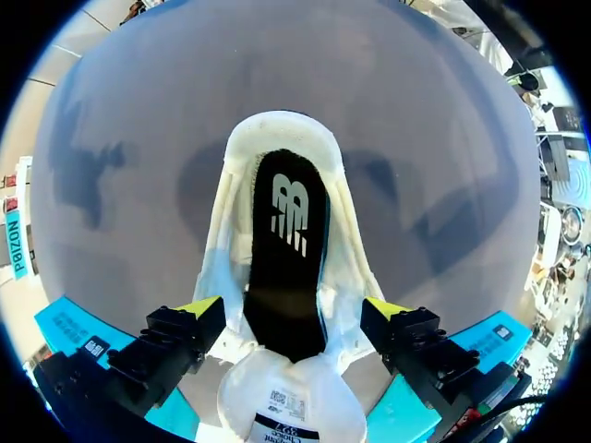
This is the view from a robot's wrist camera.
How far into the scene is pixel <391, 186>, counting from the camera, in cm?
18.4 cm.
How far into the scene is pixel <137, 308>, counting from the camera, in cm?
19.5 cm.
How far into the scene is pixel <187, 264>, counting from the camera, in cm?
18.7 cm.
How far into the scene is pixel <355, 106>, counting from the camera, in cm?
16.8 cm.
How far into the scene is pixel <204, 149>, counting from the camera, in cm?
16.9 cm.
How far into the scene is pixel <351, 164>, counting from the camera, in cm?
17.9 cm.
